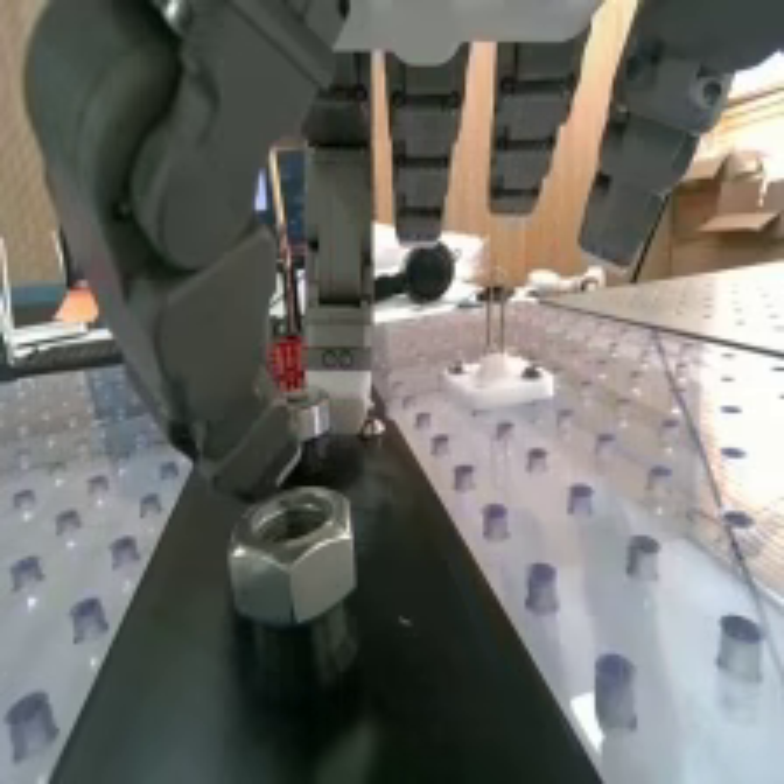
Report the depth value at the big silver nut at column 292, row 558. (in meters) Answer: 0.068 m
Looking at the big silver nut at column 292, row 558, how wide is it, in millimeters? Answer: 18 mm
